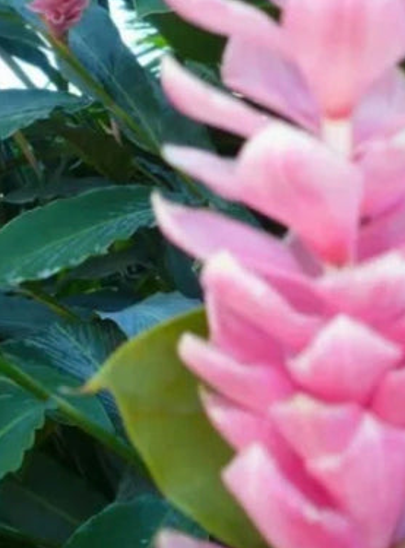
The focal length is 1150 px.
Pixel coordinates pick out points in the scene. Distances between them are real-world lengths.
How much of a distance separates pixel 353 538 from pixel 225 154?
826mm

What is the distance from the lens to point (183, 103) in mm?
257

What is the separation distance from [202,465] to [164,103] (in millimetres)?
730

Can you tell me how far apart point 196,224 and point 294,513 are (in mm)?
66

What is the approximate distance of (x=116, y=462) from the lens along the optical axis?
39.9 inches

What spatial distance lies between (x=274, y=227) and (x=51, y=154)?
739mm

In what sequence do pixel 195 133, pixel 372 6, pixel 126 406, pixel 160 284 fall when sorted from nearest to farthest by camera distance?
pixel 372 6 < pixel 126 406 < pixel 195 133 < pixel 160 284

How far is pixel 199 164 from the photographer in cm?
26

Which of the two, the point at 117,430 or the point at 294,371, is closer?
the point at 294,371

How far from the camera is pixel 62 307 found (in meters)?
0.96

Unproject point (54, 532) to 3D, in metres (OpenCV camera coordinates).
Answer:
(-0.11, 0.20, 0.89)

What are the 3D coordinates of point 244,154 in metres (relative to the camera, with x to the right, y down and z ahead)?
(0.01, -0.02, 0.24)

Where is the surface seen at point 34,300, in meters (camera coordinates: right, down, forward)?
(-0.15, 0.02, 1.02)

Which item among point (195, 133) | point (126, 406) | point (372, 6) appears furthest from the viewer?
point (195, 133)

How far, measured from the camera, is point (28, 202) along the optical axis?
4.53 ft

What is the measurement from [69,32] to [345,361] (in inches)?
33.6

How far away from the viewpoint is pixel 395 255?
0.23 m

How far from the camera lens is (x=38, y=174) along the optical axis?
1.49 meters

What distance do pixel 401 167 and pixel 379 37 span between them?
0.09 ft

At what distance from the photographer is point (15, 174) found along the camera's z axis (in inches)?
71.9

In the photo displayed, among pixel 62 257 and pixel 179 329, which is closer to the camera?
pixel 179 329

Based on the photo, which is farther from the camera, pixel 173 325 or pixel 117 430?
pixel 117 430

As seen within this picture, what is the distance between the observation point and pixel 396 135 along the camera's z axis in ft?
0.79
